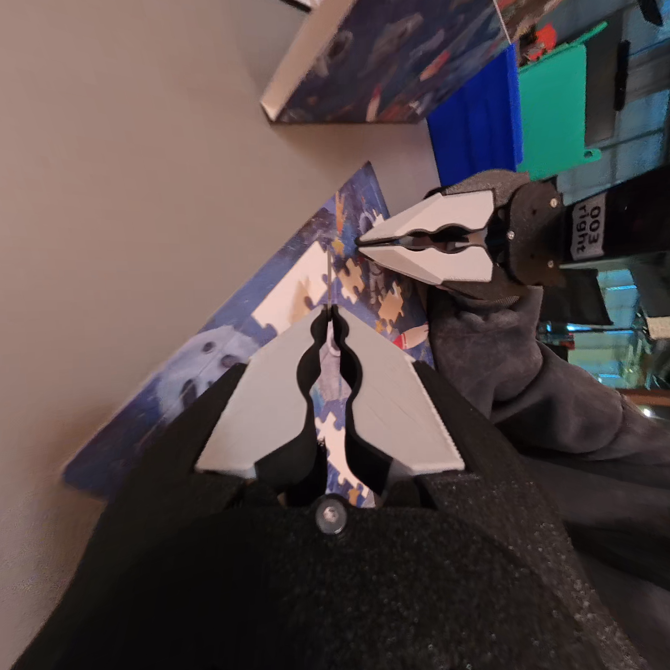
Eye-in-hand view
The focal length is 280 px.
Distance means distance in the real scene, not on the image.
From the point at 493,367 to the point at 448,433 it is 37 cm.
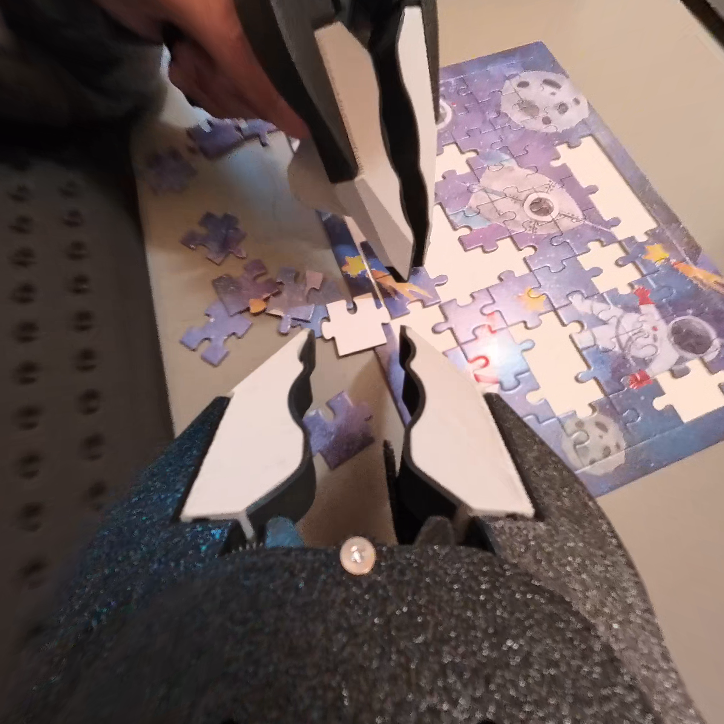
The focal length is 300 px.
From the point at 667,566 to the point at 502,630 it is 17 cm.
